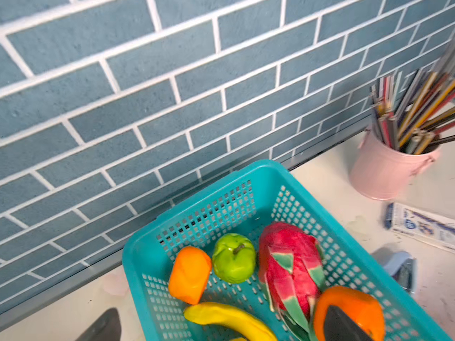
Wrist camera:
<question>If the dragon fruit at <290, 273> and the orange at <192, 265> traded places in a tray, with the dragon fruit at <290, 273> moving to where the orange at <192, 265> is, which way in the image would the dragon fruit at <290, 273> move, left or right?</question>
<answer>Left</answer>
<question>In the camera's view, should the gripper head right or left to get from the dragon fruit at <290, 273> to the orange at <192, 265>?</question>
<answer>Left</answer>
